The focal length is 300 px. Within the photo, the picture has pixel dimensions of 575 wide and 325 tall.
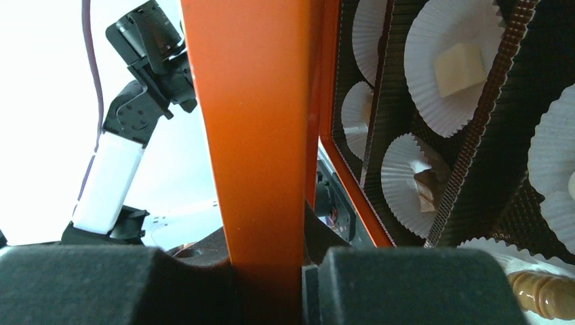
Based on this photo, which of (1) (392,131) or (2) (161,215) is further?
(2) (161,215)

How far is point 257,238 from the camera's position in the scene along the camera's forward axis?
0.065 m

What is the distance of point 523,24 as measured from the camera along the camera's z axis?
0.362 feet

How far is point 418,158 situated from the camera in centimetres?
23.1

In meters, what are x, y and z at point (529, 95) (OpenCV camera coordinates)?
(0.103, -0.029, 0.126)

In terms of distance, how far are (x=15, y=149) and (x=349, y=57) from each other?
824mm

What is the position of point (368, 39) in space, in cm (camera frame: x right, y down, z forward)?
(7.7, -12.3, 29.7)

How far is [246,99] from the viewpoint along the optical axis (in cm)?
5.1

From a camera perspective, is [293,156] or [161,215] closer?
[293,156]

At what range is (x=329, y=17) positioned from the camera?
0.300m

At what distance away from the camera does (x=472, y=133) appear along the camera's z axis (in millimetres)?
143

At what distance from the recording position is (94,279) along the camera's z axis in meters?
0.031

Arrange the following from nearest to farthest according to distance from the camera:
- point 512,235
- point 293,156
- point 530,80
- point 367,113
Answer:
point 293,156
point 530,80
point 512,235
point 367,113

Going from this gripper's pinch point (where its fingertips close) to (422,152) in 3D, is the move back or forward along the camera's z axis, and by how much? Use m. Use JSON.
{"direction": "forward", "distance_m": 0.067}

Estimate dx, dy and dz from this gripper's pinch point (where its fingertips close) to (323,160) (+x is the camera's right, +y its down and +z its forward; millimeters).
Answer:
(66, -19, 428)

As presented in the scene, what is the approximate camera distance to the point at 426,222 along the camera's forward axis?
0.233 meters

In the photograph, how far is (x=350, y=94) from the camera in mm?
334

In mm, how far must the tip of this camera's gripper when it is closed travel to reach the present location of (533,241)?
135

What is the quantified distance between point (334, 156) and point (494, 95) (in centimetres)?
22.6

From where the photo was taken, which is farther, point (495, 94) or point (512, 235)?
point (512, 235)

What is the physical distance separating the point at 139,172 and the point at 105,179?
38.3cm

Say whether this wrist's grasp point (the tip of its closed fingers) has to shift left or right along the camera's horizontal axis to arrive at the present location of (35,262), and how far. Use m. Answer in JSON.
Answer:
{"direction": "left", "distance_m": 0.023}

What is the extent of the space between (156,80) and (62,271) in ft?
1.282

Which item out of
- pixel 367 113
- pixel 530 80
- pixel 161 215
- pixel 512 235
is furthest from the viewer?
pixel 161 215

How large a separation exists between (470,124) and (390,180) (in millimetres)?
132

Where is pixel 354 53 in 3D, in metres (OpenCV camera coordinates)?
(0.065, -0.112, 0.306)

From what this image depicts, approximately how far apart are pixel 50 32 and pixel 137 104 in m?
0.441
